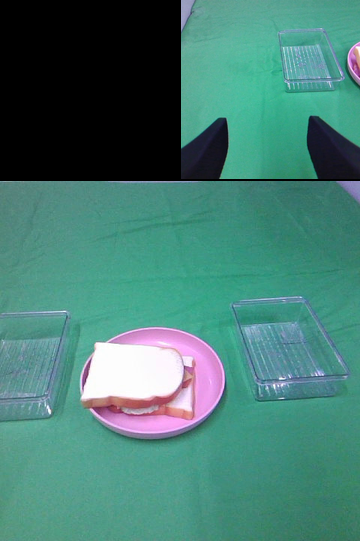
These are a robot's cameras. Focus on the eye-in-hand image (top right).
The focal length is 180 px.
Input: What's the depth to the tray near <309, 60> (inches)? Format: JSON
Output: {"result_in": 20.0}
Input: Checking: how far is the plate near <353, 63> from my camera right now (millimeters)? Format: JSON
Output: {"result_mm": 486}
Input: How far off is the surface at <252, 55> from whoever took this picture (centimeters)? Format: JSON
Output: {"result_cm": 52.6}
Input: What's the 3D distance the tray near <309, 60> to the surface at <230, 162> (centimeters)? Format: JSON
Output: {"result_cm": 32.6}
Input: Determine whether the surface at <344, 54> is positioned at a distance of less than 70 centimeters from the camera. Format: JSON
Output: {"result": true}
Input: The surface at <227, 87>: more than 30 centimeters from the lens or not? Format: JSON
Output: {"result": true}
